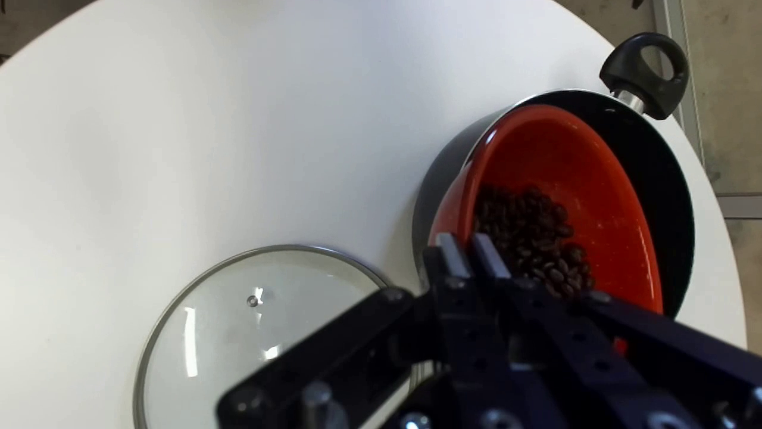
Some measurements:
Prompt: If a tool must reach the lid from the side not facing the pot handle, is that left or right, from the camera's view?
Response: Left

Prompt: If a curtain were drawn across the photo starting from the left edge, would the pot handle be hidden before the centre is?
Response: No

